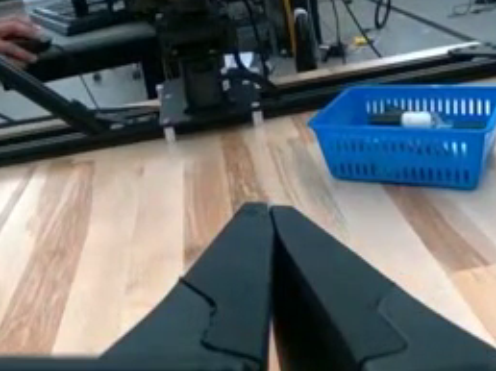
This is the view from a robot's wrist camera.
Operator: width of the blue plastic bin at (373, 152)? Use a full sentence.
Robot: For the blue plastic bin at (373, 152), the width is 14.4 cm.
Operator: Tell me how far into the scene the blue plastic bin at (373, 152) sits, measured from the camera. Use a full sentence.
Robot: The distance from the camera to the blue plastic bin at (373, 152) is 52.7 cm.
